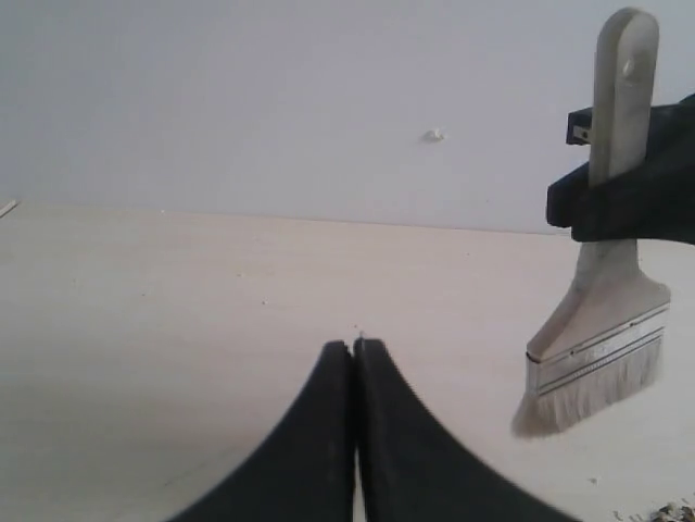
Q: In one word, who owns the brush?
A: Unknown
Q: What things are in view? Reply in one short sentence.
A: There is a brush, a black gripper holding it, dark fingers at the bottom edge, a light tabletop, a plain wall and some small dark bits in the lower right corner.
Q: Which is closer: the brush located at column 603, row 348, pixel column 610, row 233?
A: That would be pixel column 610, row 233.
Q: What's the spatial distance between the brush located at column 603, row 348 and pixel column 440, row 176? Round it.
A: 20 in or so.
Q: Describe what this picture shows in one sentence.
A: A black gripper on the right holds a pale, wide brush upright with its bristles down over a light, flat surface, while dark gripper fingers reach in from the bottom edge.
